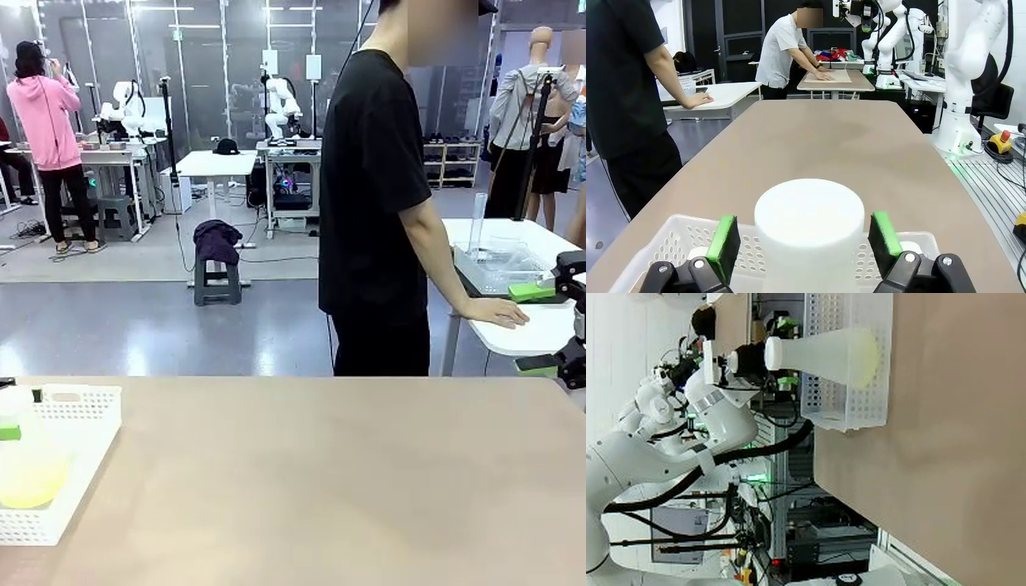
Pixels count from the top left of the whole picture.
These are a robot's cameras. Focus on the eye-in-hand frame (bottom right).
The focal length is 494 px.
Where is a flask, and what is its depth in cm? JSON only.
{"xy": [846, 353], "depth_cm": 73.7}
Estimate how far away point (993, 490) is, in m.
0.514
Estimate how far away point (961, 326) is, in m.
0.543
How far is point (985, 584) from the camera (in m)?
0.530
